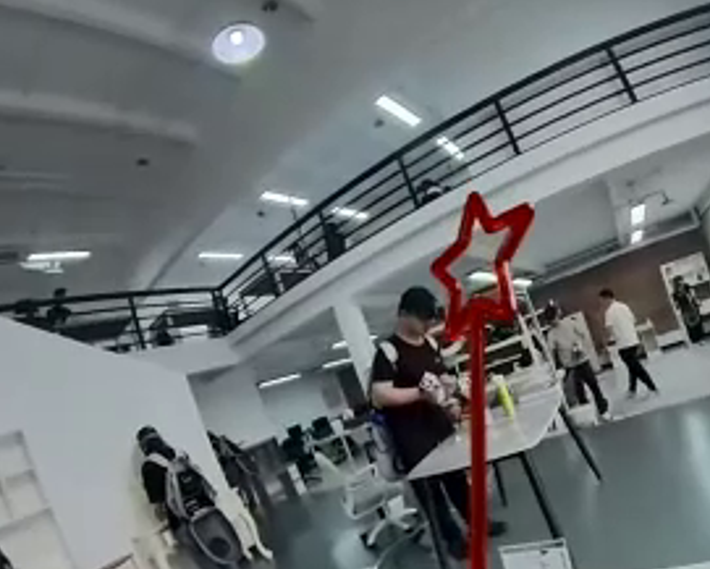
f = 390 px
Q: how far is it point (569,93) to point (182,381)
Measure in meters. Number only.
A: 5.08
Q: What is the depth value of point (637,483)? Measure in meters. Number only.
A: 1.81
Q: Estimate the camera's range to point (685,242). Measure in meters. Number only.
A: 4.52
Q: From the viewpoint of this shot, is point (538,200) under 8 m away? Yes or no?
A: Yes
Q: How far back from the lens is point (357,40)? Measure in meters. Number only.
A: 5.19
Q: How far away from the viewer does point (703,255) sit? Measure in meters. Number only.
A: 4.34
